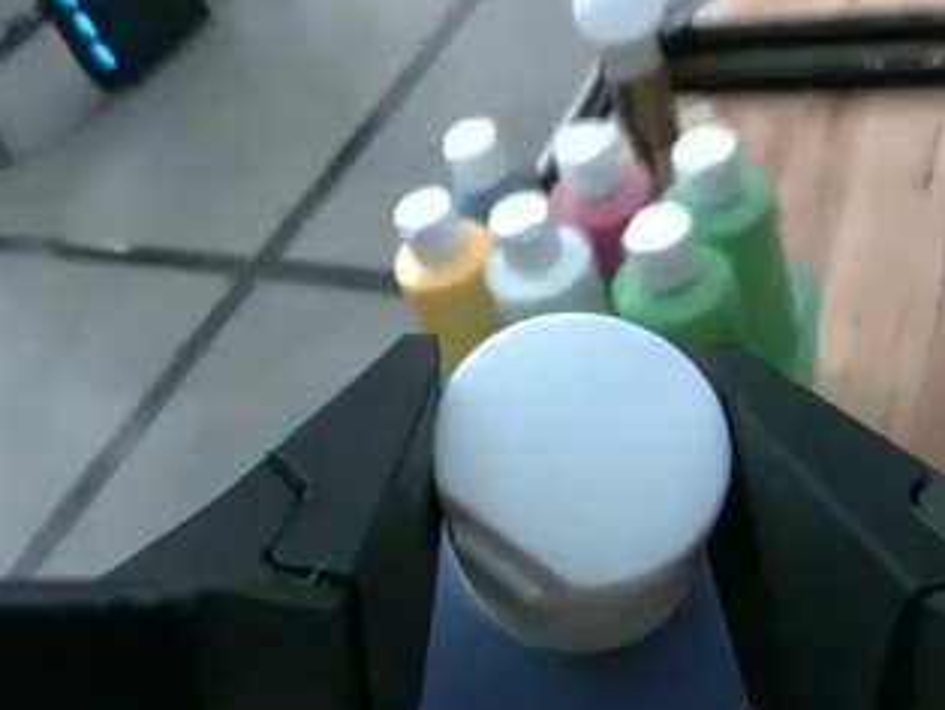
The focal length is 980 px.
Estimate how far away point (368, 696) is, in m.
0.07
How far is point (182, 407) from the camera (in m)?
2.04
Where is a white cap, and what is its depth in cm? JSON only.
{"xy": [585, 470], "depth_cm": 8.6}
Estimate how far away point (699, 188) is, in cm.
40.5
